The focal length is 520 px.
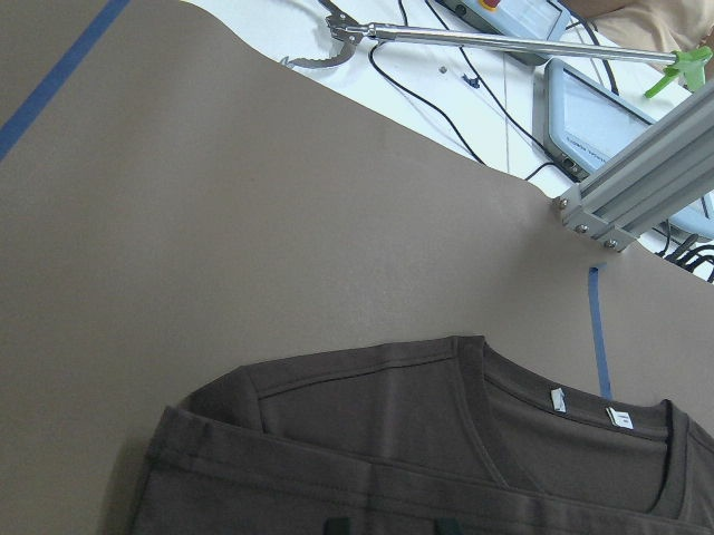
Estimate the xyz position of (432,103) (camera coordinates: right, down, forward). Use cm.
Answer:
(9.3, -20.8, 64.3)

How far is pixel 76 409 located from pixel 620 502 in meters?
0.316

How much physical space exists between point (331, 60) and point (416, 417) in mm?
427

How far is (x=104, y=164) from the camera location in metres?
0.281

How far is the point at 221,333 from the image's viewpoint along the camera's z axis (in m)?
0.263

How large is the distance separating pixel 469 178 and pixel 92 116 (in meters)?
0.271

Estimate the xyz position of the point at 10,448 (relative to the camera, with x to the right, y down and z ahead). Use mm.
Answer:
(-136, 70, 202)

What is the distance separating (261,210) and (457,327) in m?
0.145

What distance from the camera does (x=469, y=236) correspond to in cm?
38.4

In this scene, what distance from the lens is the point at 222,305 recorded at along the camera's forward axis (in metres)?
0.271

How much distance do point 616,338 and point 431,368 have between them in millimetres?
181

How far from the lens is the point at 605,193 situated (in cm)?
40.3

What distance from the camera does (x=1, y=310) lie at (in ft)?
0.736

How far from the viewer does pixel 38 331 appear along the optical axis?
0.227m

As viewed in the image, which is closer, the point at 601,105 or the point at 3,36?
the point at 3,36

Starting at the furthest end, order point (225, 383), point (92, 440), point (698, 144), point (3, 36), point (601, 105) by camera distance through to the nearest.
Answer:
1. point (601, 105)
2. point (698, 144)
3. point (3, 36)
4. point (225, 383)
5. point (92, 440)

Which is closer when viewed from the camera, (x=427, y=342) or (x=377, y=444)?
(x=377, y=444)

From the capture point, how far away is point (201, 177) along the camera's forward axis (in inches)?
11.98

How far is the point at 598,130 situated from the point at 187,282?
683 mm

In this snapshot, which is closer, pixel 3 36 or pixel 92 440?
pixel 92 440

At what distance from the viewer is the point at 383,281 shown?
327mm

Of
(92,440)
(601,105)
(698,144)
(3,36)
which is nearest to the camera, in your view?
(92,440)

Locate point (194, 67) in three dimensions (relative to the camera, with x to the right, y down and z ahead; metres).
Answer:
(-0.108, -0.135, 0.344)
